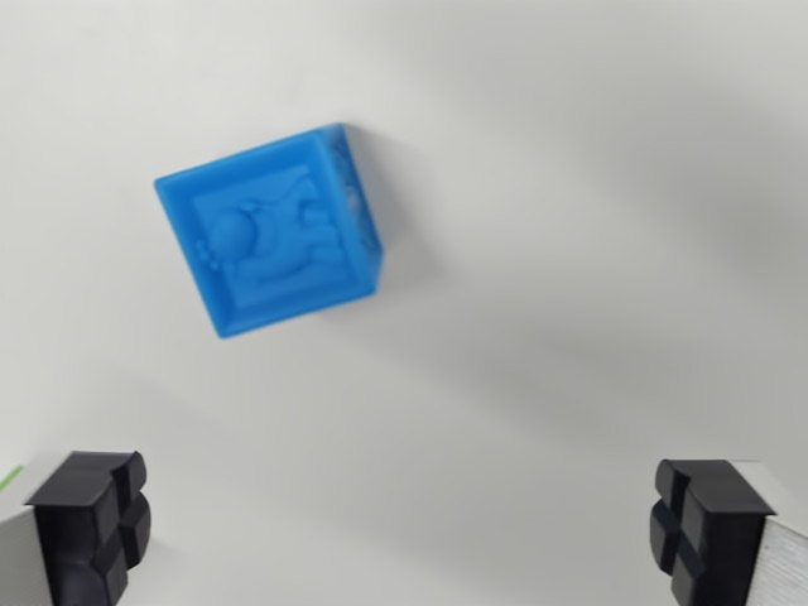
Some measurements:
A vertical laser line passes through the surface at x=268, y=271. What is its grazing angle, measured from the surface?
About 88 degrees
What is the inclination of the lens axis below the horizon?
About 74 degrees
